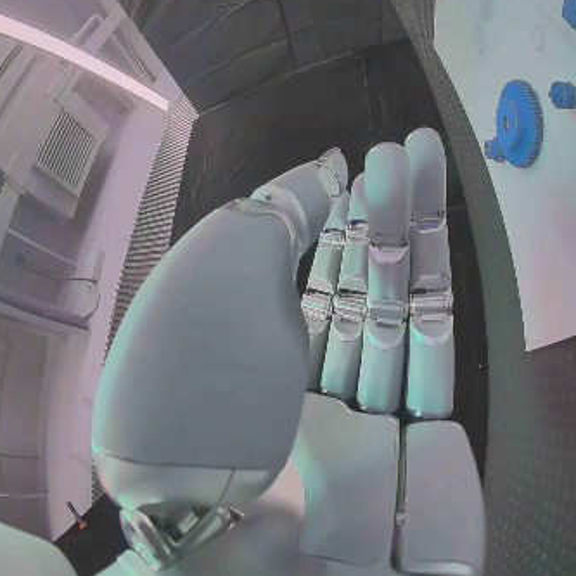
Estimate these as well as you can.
the spot at pixel (317, 61) distance from lens	38.3 in
farther item, the spot at pixel (75, 146) vs the spot at pixel (191, 35)	the spot at pixel (75, 146)
distance to the spot at pixel (101, 251) minus distance to the spot at pixel (454, 241)	28.3 in
extra camera distance the spot at pixel (113, 213) compared to the spot at pixel (348, 75)	21.3 in
Euclidean distance the spot at pixel (101, 251) to the spot at pixel (75, 146)	30.5 in
true distance the spot at pixel (317, 61) to the spot at pixel (113, 213)	63.8 in
